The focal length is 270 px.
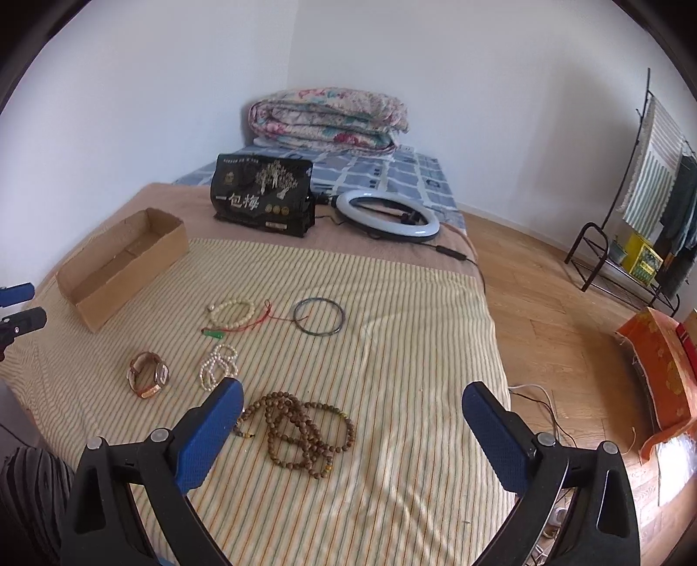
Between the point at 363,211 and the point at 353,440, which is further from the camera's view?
the point at 363,211

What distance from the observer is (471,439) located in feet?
0.862

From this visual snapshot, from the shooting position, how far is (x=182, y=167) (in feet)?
2.538

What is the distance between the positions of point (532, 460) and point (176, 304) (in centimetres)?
43.0

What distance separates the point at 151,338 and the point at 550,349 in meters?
1.196

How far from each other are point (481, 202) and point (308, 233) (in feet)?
4.943

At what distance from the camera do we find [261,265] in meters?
0.432

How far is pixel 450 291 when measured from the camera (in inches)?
17.40

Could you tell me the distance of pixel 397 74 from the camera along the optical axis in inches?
44.01

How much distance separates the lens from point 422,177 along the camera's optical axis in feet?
3.386

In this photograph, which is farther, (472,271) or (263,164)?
(472,271)

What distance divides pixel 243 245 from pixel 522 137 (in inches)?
68.06

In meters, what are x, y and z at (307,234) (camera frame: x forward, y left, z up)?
(0.525, 0.086, 0.137)

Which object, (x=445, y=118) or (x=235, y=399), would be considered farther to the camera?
(x=445, y=118)

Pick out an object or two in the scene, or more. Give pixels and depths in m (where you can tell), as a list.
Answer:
- long brown bead necklace (301,431)
- dark bangle (318,317)
- brown-strap watch (148,375): 0.258 m
- black printed package (264,196): 0.486 m
- open cardboard box (120,266)
- cream bead bracelet (233,311)

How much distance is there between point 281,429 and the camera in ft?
0.832

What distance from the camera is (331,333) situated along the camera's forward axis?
349 millimetres

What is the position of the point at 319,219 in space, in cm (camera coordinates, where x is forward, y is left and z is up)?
(57.6, 7.0, 18.6)
